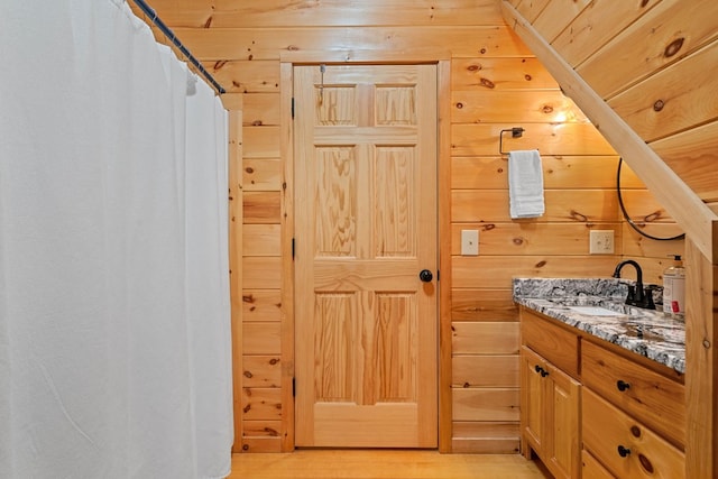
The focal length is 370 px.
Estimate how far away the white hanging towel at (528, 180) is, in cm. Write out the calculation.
Endpoints: (524, 150), (527, 218)
Physical size ≈ 35.5 cm
Apparent size = √((527 − 524)² + (218 − 150)²) = 68 px
Distance = focal length × physical size ÷ apparent size = 370 × 35.5 ÷ 68 = 193.2 cm
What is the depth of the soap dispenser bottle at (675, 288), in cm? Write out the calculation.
Endpoints: (674, 255), (674, 315)
Physical size ≈ 23.2 cm
Apparent size = 315 − 255 = 60 px
Distance = focal length × physical size ÷ apparent size = 370 × 23.2 ÷ 60 = 143.1 cm
